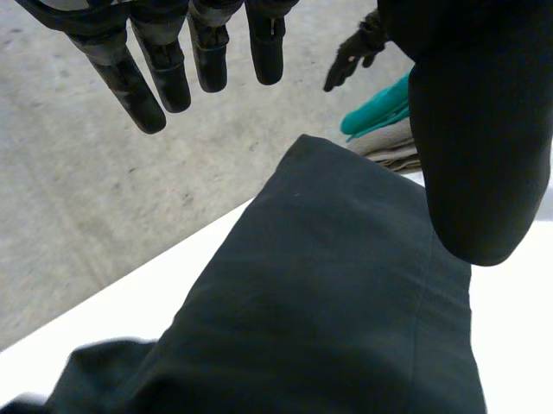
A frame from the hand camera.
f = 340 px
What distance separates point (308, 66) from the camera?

91.6 cm.

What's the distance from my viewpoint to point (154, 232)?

65.9 cm.

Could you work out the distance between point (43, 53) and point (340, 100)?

73.5 cm.

